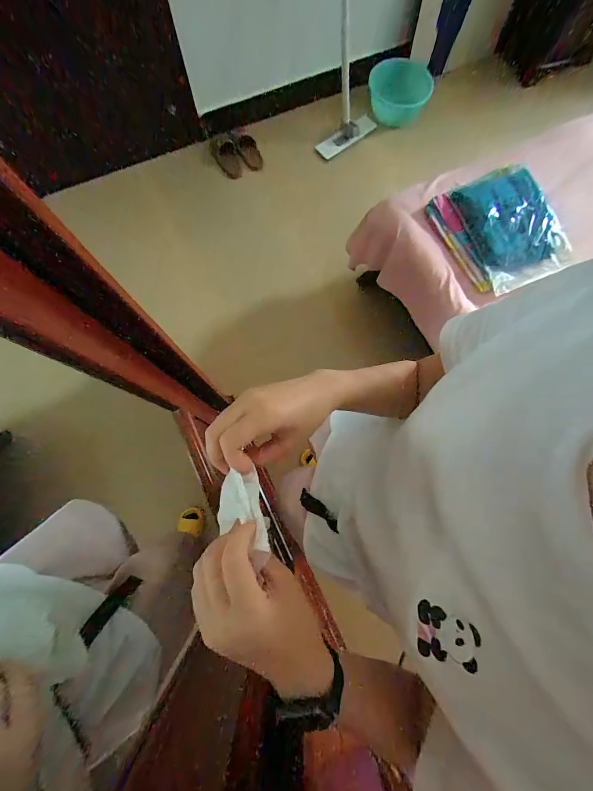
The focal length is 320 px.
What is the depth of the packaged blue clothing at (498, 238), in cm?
93.3
